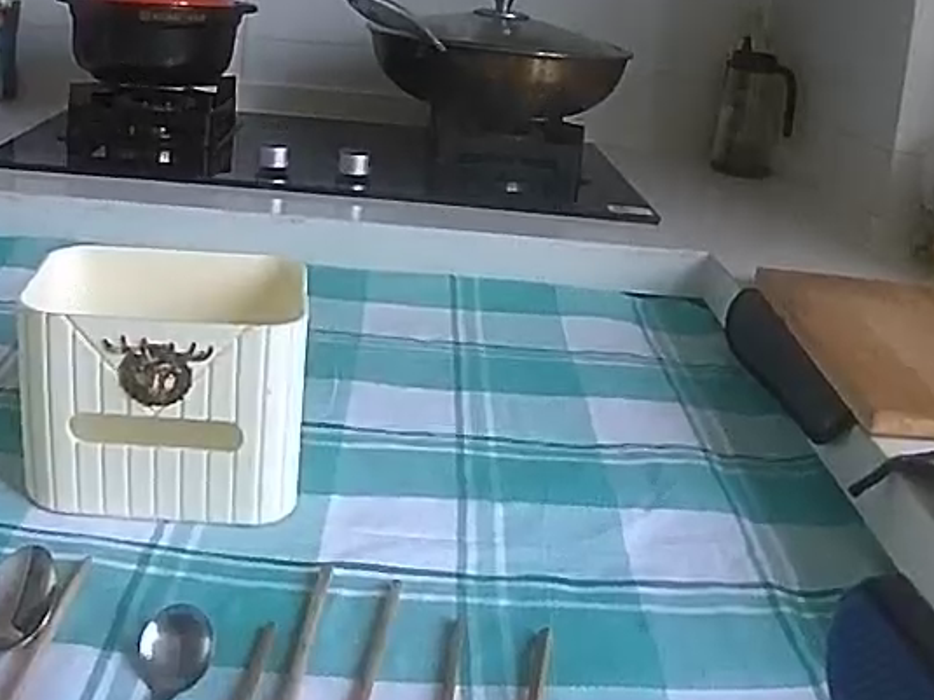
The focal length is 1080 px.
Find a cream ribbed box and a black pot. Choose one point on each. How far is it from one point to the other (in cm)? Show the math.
Cream ribbed box: at (161, 365), depth ~ 57.4 cm
Black pot: at (152, 27), depth ~ 123.8 cm
Gap in the image plane ~ 36.9 cm
Depth gap = 123.8 - 57.4 = 66.4 cm
Straight-line distance = sqrt(gap in the image plane**2 + depth gap**2) = sqrt(36.9**2 + 66.4**2) = 76.0 cm
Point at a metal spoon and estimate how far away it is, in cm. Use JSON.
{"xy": [171, 641], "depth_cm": 47.3}
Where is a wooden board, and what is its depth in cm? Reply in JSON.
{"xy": [919, 358], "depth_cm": 72.9}
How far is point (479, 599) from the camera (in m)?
0.558
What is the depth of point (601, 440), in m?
0.758
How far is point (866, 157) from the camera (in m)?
1.172
